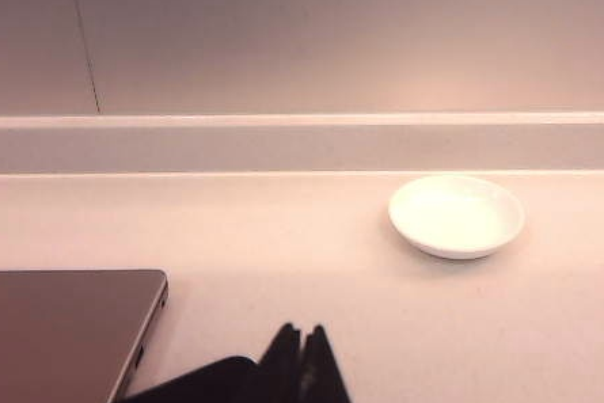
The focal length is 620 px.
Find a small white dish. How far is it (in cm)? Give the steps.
Location: (458, 216)
Endpoints: (388, 217), (525, 217)
Span in pixels = 525 - 388 = 137 px
True span ≈ 10.5 cm
Distance from the camera = focal length × true span / span in pixels = 620 × 10.5 / 137 = 47.5 cm
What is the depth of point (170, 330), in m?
0.393
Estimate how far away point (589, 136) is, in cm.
55.5
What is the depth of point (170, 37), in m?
0.537
